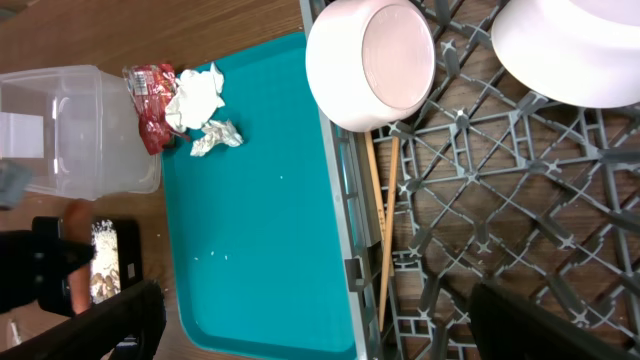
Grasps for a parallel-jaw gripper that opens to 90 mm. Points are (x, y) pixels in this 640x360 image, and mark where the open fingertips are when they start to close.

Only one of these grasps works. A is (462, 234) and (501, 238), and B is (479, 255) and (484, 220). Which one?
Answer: A

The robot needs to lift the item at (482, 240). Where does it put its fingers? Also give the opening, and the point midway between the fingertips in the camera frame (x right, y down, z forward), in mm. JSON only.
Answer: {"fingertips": [[462, 239], [502, 236]], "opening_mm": 36, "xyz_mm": [162, 59, 318]}

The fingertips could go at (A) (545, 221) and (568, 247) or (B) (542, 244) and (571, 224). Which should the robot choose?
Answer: B

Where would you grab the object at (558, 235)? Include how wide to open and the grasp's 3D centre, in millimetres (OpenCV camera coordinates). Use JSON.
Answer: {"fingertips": [[540, 241], [570, 223]], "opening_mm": 29, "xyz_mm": [215, 49, 290]}

